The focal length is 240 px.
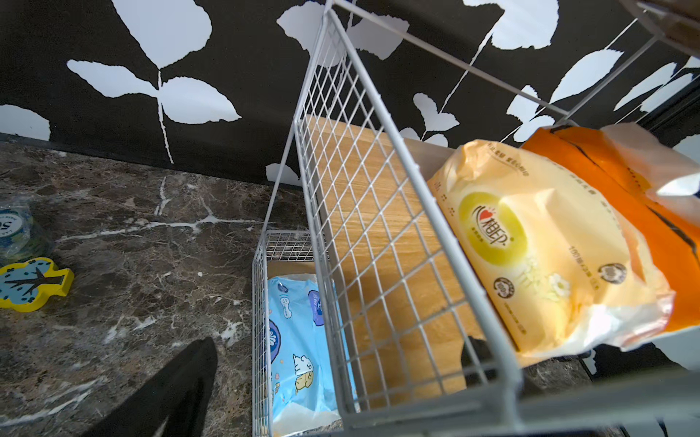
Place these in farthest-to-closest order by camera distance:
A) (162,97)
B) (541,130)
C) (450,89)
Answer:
1. (450,89)
2. (162,97)
3. (541,130)

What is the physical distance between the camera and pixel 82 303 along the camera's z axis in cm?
26.4

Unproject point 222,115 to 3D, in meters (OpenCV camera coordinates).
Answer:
(-0.190, -0.142, 0.386)

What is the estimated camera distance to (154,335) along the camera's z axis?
0.273m

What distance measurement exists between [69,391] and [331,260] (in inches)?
11.46

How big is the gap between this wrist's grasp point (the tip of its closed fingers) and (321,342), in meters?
0.209

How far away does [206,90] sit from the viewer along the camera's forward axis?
1.166 ft

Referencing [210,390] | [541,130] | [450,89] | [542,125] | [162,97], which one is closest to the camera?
[210,390]

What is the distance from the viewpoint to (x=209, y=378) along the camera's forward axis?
0.296ft

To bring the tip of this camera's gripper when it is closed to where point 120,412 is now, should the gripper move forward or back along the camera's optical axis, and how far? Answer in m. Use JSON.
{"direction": "back", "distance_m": 0.034}

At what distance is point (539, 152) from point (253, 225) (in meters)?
0.378

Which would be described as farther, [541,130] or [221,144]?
[221,144]

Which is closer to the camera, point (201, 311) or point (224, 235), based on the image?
point (201, 311)

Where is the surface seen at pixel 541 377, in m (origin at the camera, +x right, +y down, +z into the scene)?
(0.375, 0.294, 0.463)

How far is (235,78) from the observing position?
0.349 m

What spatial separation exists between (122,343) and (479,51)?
582 mm

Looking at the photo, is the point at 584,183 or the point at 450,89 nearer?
the point at 584,183

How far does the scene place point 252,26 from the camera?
0.306 meters

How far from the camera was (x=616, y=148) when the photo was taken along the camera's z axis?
188 millimetres

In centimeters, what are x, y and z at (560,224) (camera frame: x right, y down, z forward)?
(11.9, 0.6, 13.5)

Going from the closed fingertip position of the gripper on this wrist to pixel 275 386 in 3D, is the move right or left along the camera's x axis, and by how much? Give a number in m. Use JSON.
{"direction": "left", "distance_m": 0.069}

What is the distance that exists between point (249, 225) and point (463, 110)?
427 millimetres

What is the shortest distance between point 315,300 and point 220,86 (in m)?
0.312

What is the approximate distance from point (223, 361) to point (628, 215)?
385mm

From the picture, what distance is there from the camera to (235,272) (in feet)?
1.144

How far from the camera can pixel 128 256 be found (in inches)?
12.09

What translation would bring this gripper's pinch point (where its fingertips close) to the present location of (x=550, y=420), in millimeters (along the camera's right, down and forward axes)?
(49, -4, -38)
